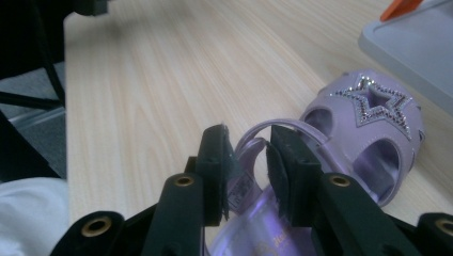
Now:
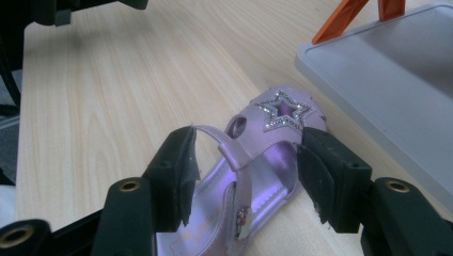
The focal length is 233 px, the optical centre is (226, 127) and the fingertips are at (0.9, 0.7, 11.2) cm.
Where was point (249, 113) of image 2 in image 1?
[331, 104]
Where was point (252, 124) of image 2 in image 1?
[340, 117]
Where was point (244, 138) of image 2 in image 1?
[337, 135]
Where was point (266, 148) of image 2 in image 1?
[365, 147]
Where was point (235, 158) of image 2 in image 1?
[338, 161]
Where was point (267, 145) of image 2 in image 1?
[366, 143]
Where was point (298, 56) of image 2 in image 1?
[365, 36]
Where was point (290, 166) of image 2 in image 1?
[375, 168]
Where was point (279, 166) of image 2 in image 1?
[363, 168]
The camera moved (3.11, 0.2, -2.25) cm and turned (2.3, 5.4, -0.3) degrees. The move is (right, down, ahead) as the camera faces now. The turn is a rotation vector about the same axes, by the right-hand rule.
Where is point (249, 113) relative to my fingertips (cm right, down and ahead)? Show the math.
Same point in image 1: (331, 104)
Lens distortion: small
With the camera's turn undone = (331, 104) rotated by (-2.3, -5.4, 0.3) degrees = (305, 115)
Shift in x = 305 - 249 = 56 px
Pixels from centre = 305 - 226 = 79 px
Depth = (focal length * move right - pixels from centre * move ahead) / shift = (233 * 3.11 - 79 * (-2.25)) / 56 = (724.63 - (-177.75)) / 56 = 902.38 / 56 = 16.1 cm
Right of the camera = (x - centre x) * depth / focal length = (249 - 226) * 16.1 / 233 = 1.6 cm
Down from the camera = (y - centre y) * depth / focal length = (113 - 127) * 16.1 / 233 = -1.0 cm
From the fingertips = (right, down, depth) - fingertips = (1.6, -1.0, 16.1) - (0.9, 0.7, 11.2) = (0.7, -1.7, 4.9) cm
Between the fingers? no
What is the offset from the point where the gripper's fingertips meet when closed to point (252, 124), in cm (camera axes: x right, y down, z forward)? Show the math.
Same point in image 1: (340, 117)
Lens distortion: small
With the camera's turn undone = (340, 117) rotated by (-2.3, -5.4, 0.3) degrees = (314, 127)
Shift in x = 314 - 252 = 62 px
Pixels from centre = 314 - 226 = 88 px
Depth = (focal length * move right - pixels from centre * move ahead) / shift = (233 * 3.11 - 88 * (-2.25)) / 62 = (724.63 - (-198)) / 62 = 922.63 / 62 = 14.9 cm
Right of the camera = (x - centre x) * depth / focal length = (252 - 226) * 14.9 / 233 = 1.7 cm
Down from the camera = (y - centre y) * depth / focal length = (124 - 127) * 14.9 / 233 = -0.2 cm
From the fingertips = (right, down, depth) - fingertips = (1.7, -0.2, 14.9) - (0.9, 0.7, 11.2) = (0.8, -0.9, 3.7) cm
Between the fingers? no
